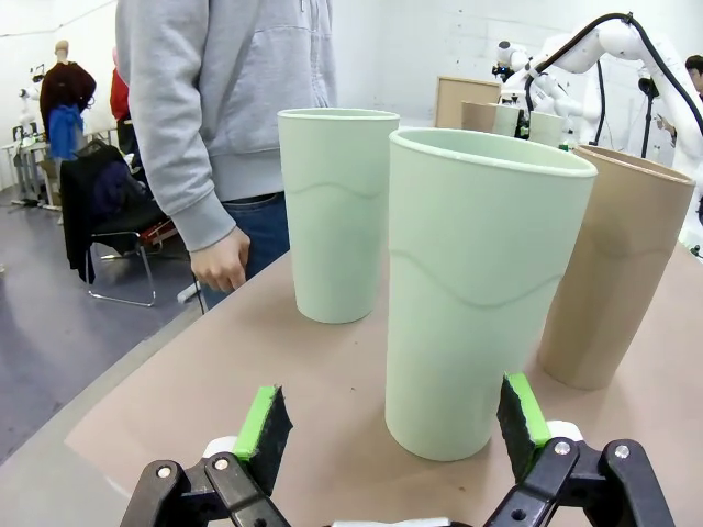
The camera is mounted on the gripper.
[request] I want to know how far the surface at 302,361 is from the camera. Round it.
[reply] 28cm.
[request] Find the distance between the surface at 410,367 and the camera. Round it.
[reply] 18cm.
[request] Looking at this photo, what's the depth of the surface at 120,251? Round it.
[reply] 230cm.
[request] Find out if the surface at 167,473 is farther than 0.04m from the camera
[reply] Yes.
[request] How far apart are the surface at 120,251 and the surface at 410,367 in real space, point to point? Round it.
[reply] 263cm.
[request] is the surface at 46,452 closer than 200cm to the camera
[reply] Yes.
